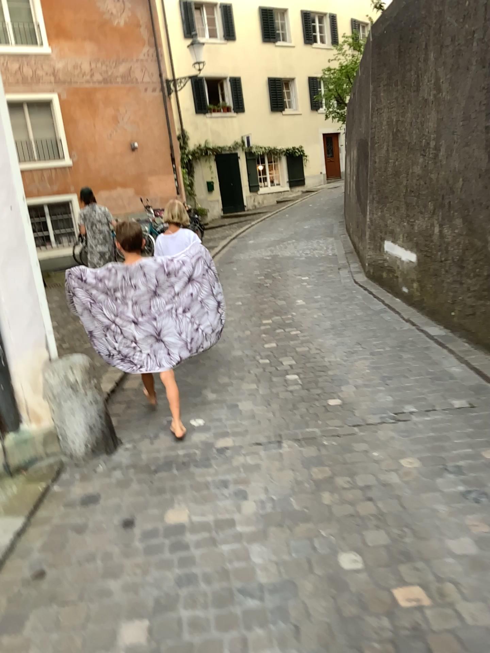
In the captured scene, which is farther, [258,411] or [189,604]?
[258,411]

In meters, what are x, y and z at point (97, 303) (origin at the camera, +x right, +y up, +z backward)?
(-0.85, 0.12, -3.08)

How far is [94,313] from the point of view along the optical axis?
3.09m

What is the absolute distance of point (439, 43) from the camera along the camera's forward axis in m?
4.26

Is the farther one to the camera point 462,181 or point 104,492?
point 462,181

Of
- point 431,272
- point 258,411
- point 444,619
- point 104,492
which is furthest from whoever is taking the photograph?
point 431,272

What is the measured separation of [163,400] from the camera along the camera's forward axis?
11.9 feet

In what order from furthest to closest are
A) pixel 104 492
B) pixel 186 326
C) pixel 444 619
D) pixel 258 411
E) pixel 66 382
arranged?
pixel 258 411, pixel 186 326, pixel 66 382, pixel 104 492, pixel 444 619

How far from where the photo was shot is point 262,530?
7.31 ft

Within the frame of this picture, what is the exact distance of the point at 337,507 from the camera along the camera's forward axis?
2328 mm

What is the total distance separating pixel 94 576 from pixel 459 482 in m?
1.59

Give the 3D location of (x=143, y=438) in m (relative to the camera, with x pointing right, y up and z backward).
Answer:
(-0.60, -0.66, -3.14)

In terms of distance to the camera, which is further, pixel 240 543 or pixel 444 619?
pixel 240 543

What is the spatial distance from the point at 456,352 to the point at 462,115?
5.65 ft

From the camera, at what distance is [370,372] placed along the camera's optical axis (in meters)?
3.79

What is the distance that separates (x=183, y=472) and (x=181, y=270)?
1149 mm

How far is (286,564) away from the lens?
6.66ft

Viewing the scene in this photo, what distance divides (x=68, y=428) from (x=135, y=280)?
88cm

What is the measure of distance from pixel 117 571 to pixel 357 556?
913mm

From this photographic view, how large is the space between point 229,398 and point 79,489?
4.13 ft

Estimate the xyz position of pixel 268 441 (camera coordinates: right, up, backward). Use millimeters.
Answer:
(121, -643, -2979)

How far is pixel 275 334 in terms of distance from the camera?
4867 millimetres

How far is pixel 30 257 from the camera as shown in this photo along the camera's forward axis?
9.31ft
